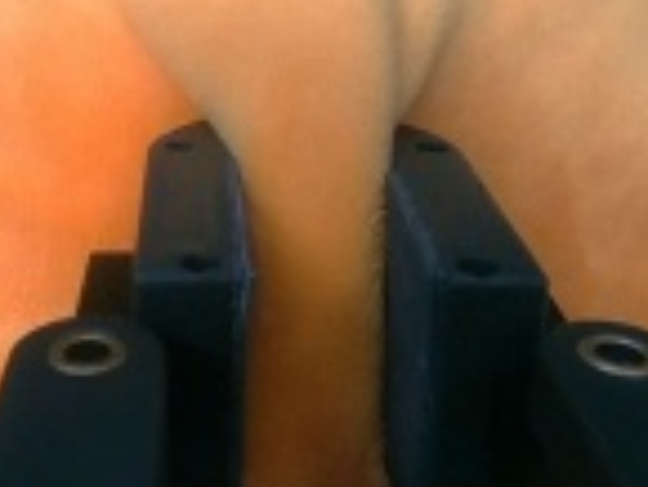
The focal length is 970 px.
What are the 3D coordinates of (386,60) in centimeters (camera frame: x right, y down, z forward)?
(0.6, -1.9, 9.9)

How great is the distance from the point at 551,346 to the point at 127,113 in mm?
53

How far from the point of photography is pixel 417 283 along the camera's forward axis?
0.08m

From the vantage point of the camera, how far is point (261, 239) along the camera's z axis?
0.318ft

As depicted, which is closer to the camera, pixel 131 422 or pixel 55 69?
pixel 131 422

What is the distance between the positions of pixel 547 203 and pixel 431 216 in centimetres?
4.0

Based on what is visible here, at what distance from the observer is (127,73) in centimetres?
10.4

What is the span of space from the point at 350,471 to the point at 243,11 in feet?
0.15

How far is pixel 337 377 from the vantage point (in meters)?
0.10

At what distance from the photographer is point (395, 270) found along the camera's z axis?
0.304 feet

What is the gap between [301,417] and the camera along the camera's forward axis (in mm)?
99

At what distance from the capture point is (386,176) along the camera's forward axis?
0.323ft

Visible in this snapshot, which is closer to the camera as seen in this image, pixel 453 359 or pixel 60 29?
pixel 453 359

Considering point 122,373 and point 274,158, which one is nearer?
point 122,373

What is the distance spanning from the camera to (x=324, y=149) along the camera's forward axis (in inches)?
3.79

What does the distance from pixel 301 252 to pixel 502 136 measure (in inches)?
1.36

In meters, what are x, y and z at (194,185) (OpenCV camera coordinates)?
(-0.012, -0.005, 0.090)

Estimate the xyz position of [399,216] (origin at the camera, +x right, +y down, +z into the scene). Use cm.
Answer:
(0.7, -0.3, 9.2)

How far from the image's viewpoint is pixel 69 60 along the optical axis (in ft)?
0.34

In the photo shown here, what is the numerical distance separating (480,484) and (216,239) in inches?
1.17

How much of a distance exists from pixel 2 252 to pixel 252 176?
34 mm
